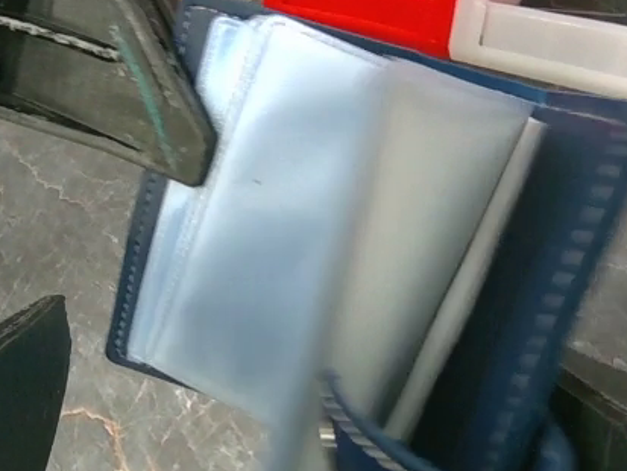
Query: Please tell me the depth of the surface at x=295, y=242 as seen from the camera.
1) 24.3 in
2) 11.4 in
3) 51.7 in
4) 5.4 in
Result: 4) 5.4 in
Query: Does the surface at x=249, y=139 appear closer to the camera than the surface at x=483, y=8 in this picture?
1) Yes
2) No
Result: 1) Yes
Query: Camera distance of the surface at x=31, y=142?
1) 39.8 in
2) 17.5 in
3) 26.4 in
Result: 2) 17.5 in
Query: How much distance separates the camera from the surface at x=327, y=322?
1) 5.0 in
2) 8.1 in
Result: 1) 5.0 in
